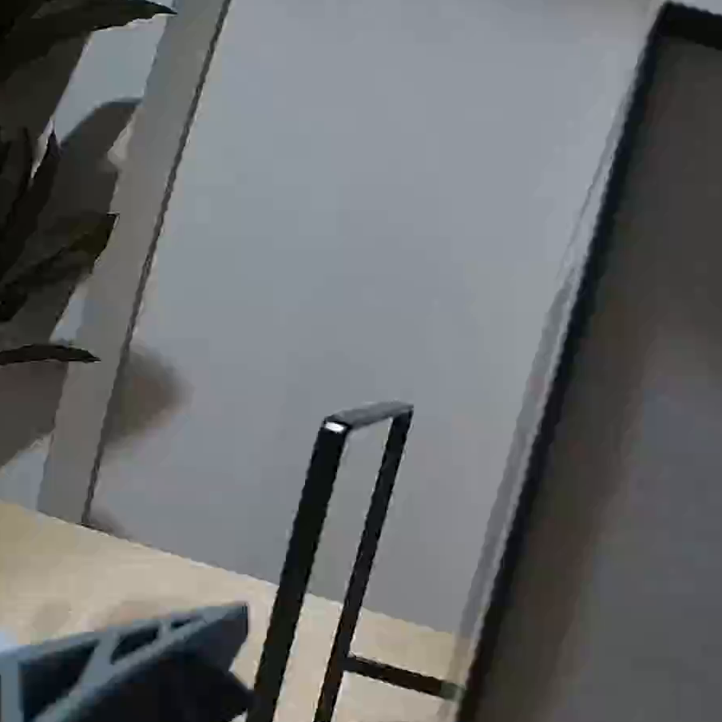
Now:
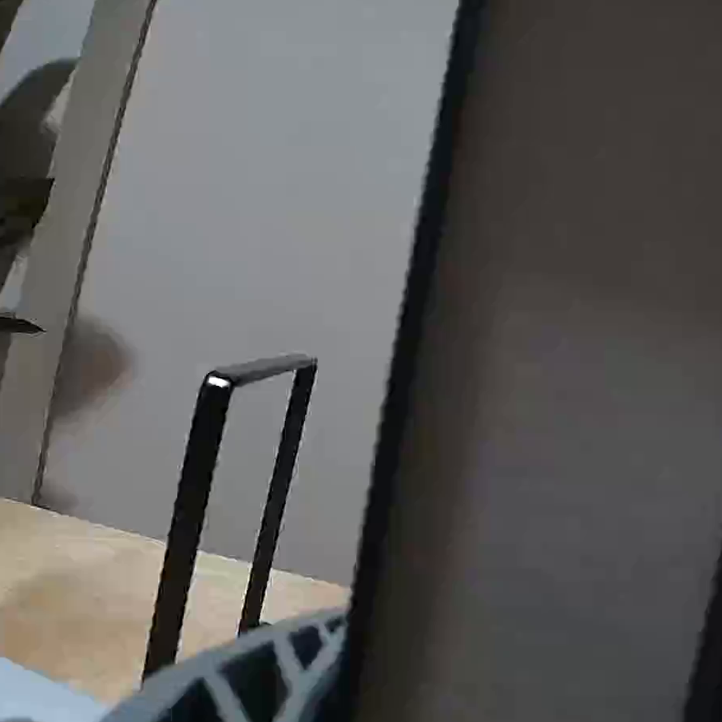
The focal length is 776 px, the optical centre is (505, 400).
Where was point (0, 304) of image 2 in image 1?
[58, 333]
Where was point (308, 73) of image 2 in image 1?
[362, 116]
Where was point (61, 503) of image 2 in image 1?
[111, 527]
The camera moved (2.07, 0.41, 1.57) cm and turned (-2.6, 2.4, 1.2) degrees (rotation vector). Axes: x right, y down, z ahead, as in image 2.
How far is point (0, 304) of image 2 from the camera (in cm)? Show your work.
In image 1: (58, 333)
Lens distortion: too large to triangulate
Depth by eye ≈ 121.1 cm
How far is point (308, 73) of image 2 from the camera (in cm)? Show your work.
In image 1: (362, 116)
Lens distortion: too large to triangulate
Depth by eye ≈ 139.6 cm
